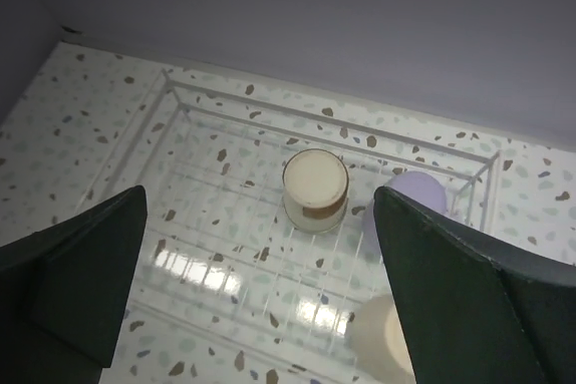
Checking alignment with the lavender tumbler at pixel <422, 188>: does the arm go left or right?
Right.
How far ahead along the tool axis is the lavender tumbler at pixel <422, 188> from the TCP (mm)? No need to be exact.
125 millimeters.
